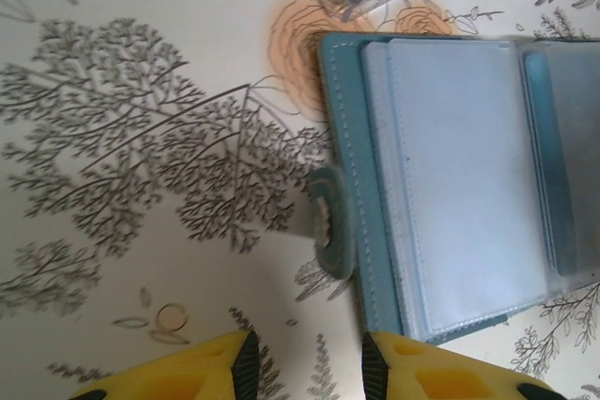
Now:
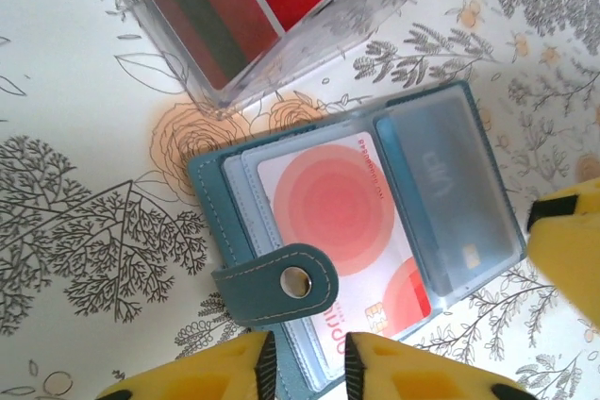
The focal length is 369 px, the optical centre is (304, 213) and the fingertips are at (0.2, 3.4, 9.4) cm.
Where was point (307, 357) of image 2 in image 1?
[412, 300]
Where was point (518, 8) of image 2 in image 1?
out of view
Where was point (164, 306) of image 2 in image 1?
[284, 236]
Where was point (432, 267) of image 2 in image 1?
[559, 240]
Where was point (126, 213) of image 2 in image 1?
[243, 124]
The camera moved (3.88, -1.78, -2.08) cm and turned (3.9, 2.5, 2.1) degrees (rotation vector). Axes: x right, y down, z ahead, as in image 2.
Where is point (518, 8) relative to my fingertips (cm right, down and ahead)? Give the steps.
Same point in image 1: out of view, so can't triangulate
Depth ≈ 24.0 cm
Right of the camera ≈ 14.1 cm
Down from the camera ≈ -13.6 cm
Offset = (right, down, depth) - fingertips = (14.1, -13.6, 24.0) - (0.2, 3.4, 9.4) = (13.9, -17.0, 14.6) cm
Between the fingers? no
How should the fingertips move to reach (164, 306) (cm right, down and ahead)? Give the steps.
Same point in image 1: (284, 236)
Lens distortion: small
Corrected for the turn = (284, 236) rotated by (-3.9, -2.5, -2.1) degrees = (269, 263)
Parallax in x = 269 - 164 = 105 px
Pixels from centre = 269 - 304 = -35 px
Depth = (focal length · move right - pixels from centre · move ahead) / parallax = (369 · 3.88 - (-35) · (-2.08)) / 105 = (1431.72 - 72.8) / 105 = 1358.92 / 105 = 12.9 cm
Right of the camera = (x - centre x) · depth / focal length = (164 - 304) · 12.9 / 369 = -4.9 cm
Down from the camera = (y - centre y) · depth / focal length = (306 - 213) · 12.9 / 369 = 3.3 cm
Offset = (right, down, depth) - fingertips = (-4.9, 3.3, 12.9) - (0.2, 3.4, 9.4) = (-5.1, -0.1, 3.5) cm
Between the fingers? no
